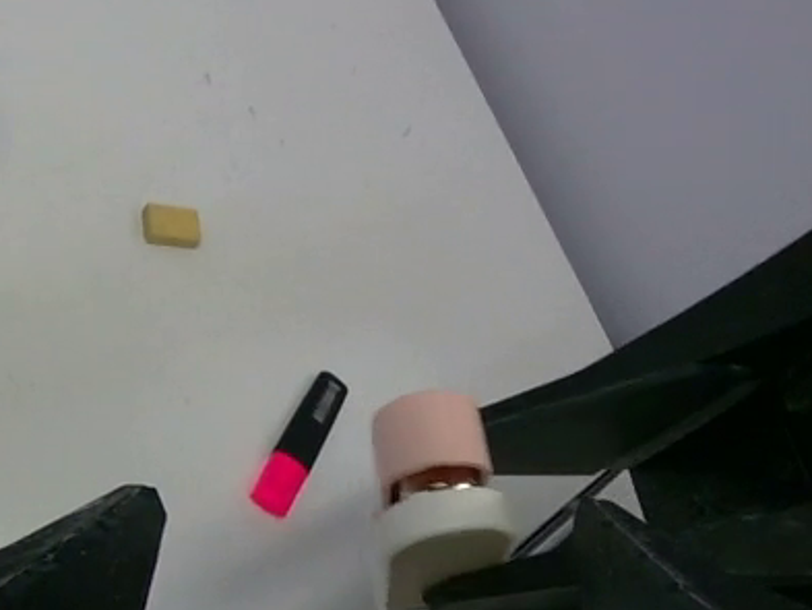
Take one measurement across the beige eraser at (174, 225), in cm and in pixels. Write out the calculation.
True span ~ 3.5 cm
Endpoints: (142, 223), (200, 227)
Span in the image = sqrt((200 - 142)**2 + (227 - 223)**2) = 58 px
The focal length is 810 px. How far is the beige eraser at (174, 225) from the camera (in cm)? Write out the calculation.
Depth = focal length * true span / span in the image = 810 * 3.5 / 58 = 48.9 cm
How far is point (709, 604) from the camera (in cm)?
9.0
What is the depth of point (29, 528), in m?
0.411
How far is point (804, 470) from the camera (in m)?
0.188
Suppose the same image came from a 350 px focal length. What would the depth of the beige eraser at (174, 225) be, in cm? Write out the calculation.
Depth = focal length * true span / span in the image = 350 * 3.5 / 58 = 21.1 cm
